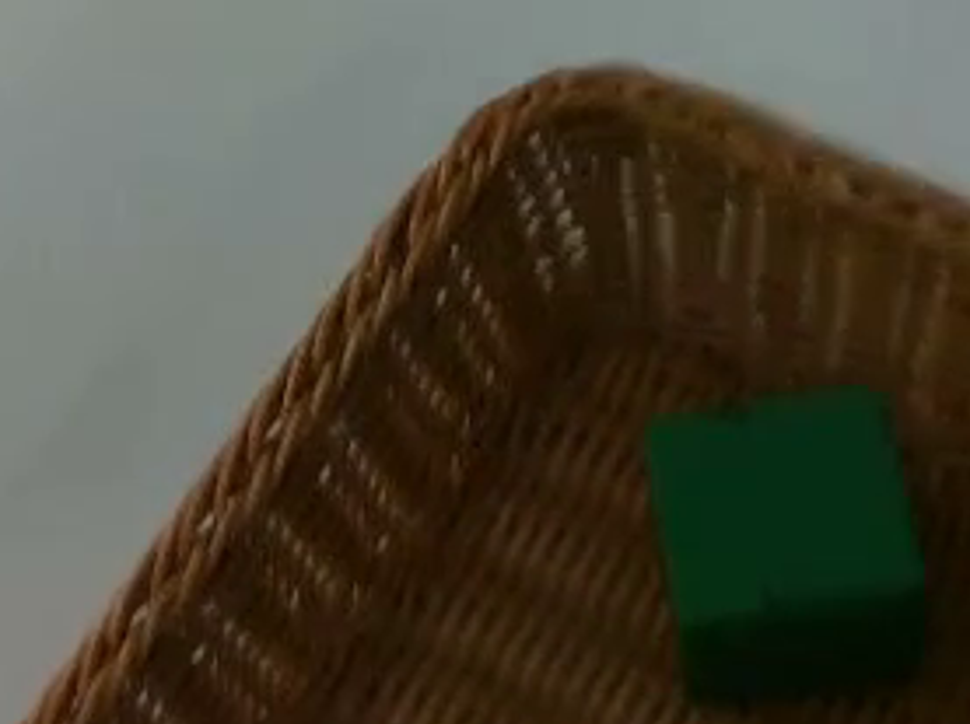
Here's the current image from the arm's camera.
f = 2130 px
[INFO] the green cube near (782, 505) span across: 0.05 metres
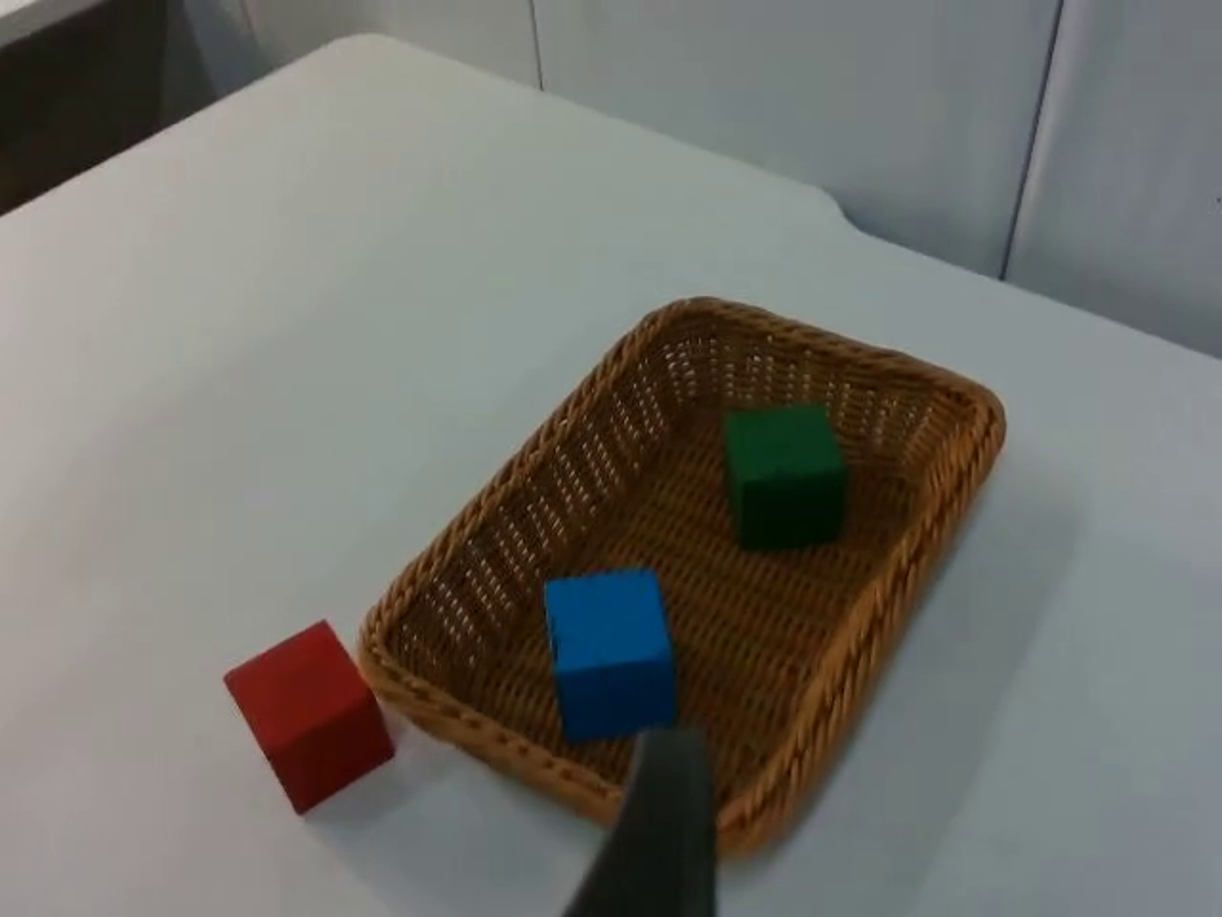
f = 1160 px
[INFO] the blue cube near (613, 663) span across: 0.05 metres
